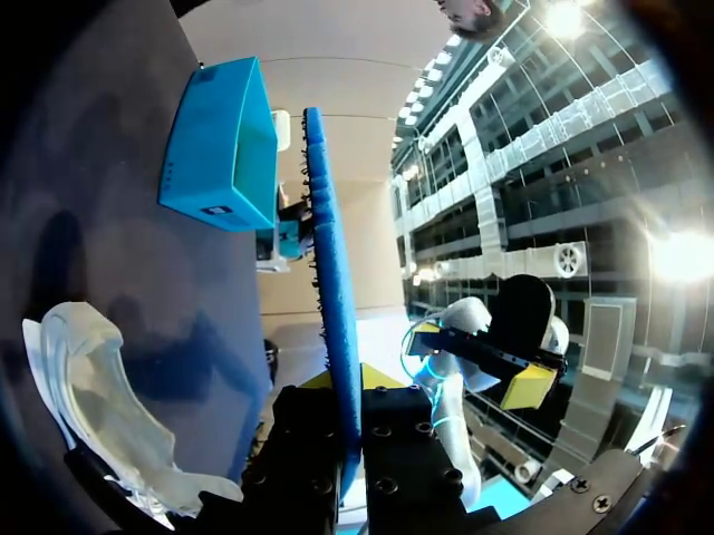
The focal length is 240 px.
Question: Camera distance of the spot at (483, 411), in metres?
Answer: Close to 4.807 metres.

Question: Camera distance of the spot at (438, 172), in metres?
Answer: Close to 6.050 metres.

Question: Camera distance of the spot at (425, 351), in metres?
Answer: Close to 0.200 metres.

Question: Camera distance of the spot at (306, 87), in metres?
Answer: Close to 1.554 metres.

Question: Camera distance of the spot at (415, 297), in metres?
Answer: Close to 7.722 metres.

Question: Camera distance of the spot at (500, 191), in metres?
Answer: Close to 4.451 metres.

